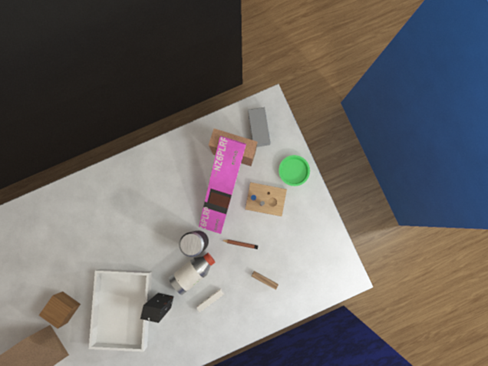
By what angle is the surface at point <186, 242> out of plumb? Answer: Roughly 89 deg.
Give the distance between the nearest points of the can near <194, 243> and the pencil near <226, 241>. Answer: Roughly 0.031 meters.
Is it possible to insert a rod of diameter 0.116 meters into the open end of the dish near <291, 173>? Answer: No.
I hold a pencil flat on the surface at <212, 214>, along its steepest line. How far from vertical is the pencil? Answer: Roughly 53 deg.
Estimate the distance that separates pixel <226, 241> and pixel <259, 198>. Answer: Roughly 0.131 meters.
